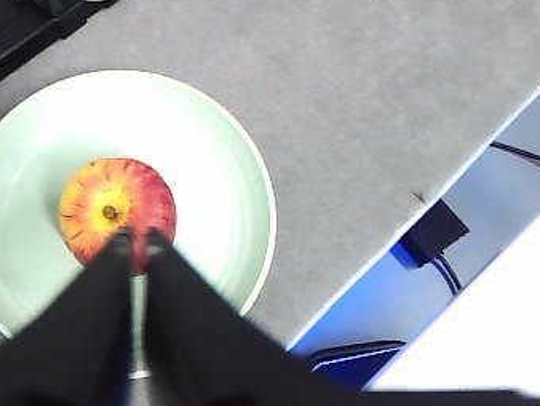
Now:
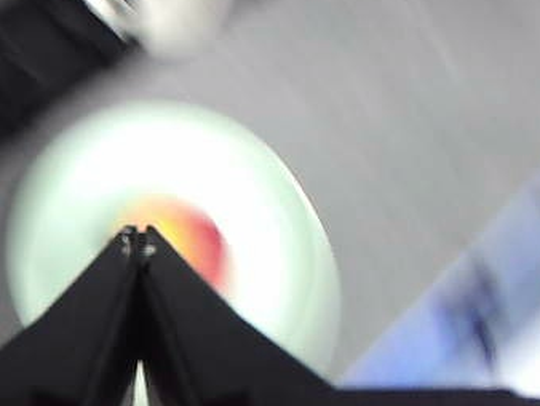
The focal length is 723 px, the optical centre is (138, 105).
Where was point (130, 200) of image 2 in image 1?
[83, 164]
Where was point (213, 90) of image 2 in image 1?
[166, 50]
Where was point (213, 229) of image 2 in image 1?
[164, 188]
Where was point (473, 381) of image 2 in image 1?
[432, 330]
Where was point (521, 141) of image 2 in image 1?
[476, 90]
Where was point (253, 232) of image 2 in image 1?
[208, 191]
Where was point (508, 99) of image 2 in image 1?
[463, 49]
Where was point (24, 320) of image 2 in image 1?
out of view
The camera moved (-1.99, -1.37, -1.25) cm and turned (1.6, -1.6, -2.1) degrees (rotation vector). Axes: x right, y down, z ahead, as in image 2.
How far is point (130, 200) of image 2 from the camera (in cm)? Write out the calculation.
Same point in image 1: (83, 164)
Lens distortion: small
Corrected for the turn = (83, 164) rotated by (-1.6, 1.6, 2.1) degrees = (101, 183)
Disparity in x = 101 - 130 = -29 px
Pixels from centre = 101 - 138 = -37 px
Depth = (focal length * move right - pixels from centre * move ahead) / disparity = (723 * (-1.99) - (-37) * (-1.25)) / (-29) = (-1438.77 - 46.25) / (-29) = -1485.02 / (-29) = 51.2 cm
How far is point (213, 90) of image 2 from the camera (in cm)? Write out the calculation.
Same point in image 1: (166, 50)
Lens distortion: small
Corrected for the turn = (166, 50) rotated by (-1.6, 1.6, 2.1) degrees = (188, 72)
Disparity in x = 188 - 213 = -25 px
Pixels from centre = 188 - 138 = 50 px
Depth = (focal length * move right - pixels from centre * move ahead) / disparity = (723 * (-1.99) - 50 * (-1.25)) / (-25) = (-1438.77 - (-62.5)) / (-25) = -1376.27 / (-25) = 55.1 cm
